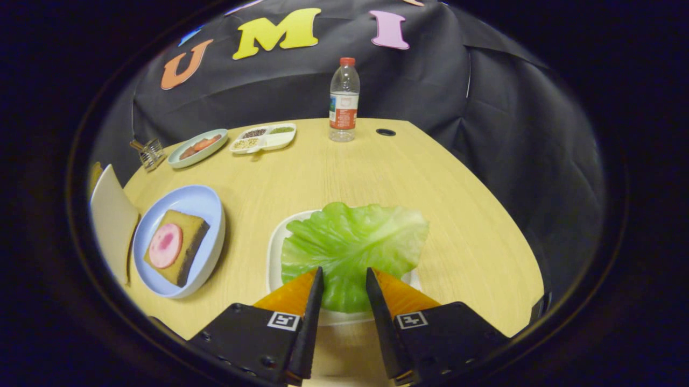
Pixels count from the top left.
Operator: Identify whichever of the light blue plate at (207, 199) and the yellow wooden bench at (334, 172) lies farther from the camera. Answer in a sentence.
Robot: The yellow wooden bench is further.
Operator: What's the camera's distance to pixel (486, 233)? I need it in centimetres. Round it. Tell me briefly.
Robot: 19 centimeters from the camera.
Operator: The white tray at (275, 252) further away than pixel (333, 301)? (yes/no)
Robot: yes
